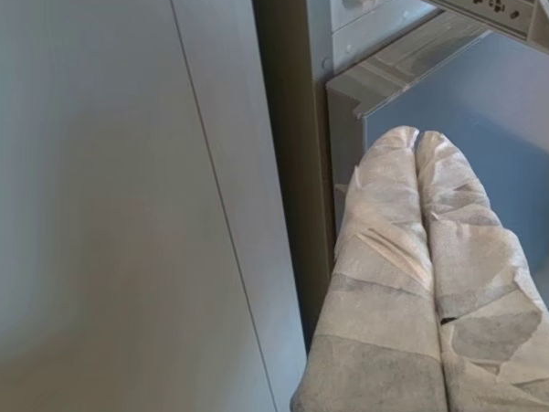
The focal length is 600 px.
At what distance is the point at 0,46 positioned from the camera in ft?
1.195

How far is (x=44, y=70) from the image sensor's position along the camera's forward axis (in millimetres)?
390

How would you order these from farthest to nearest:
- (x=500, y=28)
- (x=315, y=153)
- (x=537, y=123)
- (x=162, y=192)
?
(x=537, y=123), (x=315, y=153), (x=162, y=192), (x=500, y=28)

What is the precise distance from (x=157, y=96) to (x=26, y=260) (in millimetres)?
150

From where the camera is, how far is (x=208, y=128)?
0.511 meters

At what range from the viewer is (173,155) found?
19.67 inches

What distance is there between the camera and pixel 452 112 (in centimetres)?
60.8

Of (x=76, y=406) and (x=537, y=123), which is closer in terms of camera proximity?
(x=76, y=406)

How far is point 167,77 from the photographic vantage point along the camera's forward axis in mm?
455

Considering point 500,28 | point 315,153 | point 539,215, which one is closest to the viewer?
point 500,28

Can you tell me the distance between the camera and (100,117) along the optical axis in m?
0.434

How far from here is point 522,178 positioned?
884 mm

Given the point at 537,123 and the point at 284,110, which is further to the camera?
the point at 537,123

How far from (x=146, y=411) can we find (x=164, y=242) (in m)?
0.222

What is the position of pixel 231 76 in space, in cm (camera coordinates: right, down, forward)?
(-3.5, -10.7, 49.8)

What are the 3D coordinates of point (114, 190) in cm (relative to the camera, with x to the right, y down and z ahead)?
(-12.0, -1.3, 47.8)

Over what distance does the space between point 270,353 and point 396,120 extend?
38.9 cm

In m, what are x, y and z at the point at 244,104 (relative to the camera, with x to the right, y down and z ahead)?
(-0.025, -0.088, 0.524)

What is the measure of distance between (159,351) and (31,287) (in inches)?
7.32

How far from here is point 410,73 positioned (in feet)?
1.770

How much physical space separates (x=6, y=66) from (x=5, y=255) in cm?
13.9

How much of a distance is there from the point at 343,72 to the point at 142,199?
216 millimetres

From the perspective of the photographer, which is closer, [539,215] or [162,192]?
[162,192]
